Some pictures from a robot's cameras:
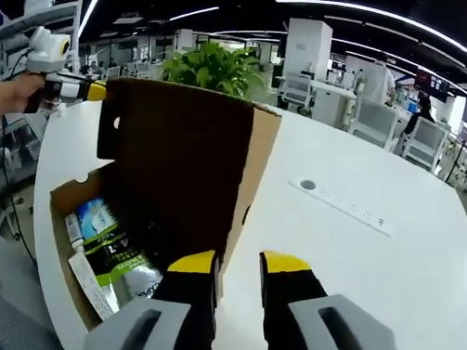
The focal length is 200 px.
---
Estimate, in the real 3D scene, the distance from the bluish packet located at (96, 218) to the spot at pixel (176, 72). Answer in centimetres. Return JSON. {"answer_cm": 56}
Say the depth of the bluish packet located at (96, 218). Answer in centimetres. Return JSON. {"answer_cm": 28}
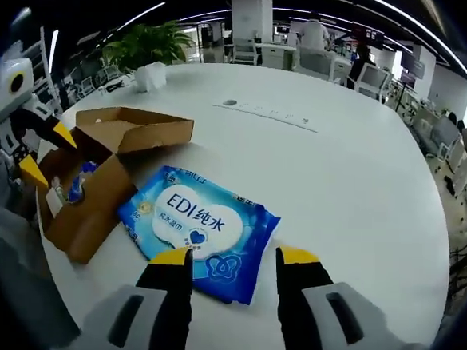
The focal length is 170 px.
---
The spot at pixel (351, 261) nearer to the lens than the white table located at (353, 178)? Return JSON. {"answer": true}
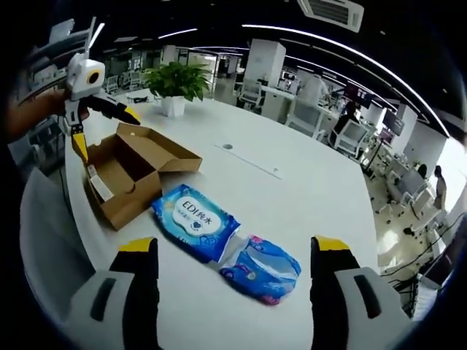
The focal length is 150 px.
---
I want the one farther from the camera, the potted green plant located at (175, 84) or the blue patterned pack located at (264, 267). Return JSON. {"answer": "potted green plant"}
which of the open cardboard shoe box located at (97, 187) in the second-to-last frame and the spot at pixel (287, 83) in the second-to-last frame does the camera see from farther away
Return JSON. {"answer": "spot at pixel (287, 83) in the second-to-last frame"}
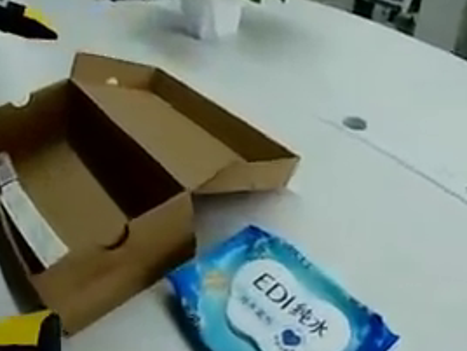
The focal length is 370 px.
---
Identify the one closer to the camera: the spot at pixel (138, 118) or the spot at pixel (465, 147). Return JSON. {"answer": "spot at pixel (138, 118)"}
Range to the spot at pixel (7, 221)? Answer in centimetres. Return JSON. {"answer_cm": 31}
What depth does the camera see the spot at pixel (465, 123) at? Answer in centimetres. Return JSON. {"answer_cm": 58}
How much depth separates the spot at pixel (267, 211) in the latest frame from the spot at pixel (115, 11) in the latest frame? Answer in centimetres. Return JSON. {"answer_cm": 61}
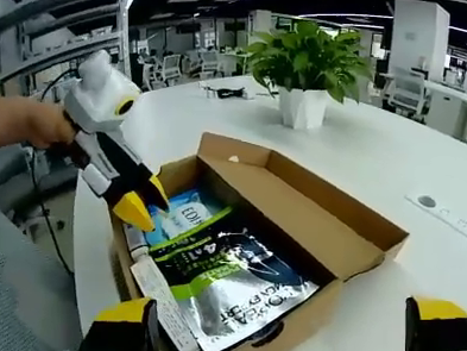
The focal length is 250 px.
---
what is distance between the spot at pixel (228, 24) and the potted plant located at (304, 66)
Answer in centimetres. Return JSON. {"answer_cm": 731}
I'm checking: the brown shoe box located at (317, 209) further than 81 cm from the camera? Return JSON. {"answer": false}
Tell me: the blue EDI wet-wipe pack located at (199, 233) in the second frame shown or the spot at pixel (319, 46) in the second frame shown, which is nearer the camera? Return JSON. {"answer": "blue EDI wet-wipe pack located at (199, 233) in the second frame shown"}
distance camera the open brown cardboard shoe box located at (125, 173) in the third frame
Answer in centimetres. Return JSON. {"answer_cm": 39}
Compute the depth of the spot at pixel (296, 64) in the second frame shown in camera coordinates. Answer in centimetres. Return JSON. {"answer_cm": 155}
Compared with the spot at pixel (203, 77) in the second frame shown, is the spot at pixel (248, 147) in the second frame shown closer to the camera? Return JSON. {"answer": true}
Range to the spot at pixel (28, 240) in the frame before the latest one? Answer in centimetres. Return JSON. {"answer_cm": 29}
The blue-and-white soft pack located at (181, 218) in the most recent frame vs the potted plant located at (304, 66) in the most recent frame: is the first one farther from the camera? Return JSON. {"answer": false}
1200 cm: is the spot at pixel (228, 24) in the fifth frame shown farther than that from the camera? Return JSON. {"answer": false}
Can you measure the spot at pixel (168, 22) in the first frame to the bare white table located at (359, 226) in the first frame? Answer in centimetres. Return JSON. {"answer_cm": 759}
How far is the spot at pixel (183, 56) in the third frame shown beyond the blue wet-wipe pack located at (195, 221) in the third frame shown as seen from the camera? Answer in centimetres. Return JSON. {"answer_cm": 472}
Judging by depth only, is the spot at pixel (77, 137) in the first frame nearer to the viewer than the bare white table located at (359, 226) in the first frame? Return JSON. {"answer": false}
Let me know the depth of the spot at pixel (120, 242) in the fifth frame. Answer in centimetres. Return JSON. {"answer_cm": 28}
